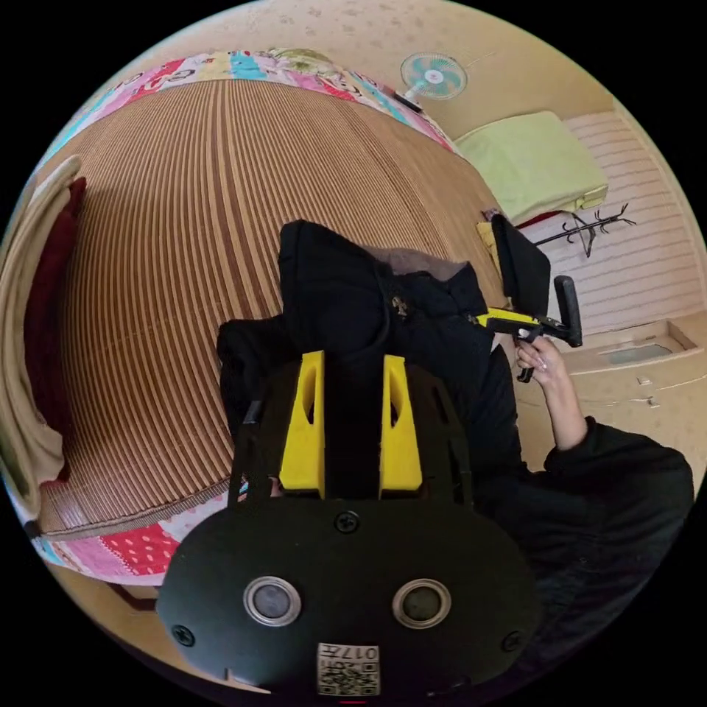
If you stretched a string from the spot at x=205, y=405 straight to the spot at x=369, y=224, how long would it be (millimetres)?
Somewhere around 298 mm.
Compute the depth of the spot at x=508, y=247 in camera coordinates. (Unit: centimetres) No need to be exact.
Somewhere near 47 cm.
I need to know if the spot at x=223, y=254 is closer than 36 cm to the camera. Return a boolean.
true
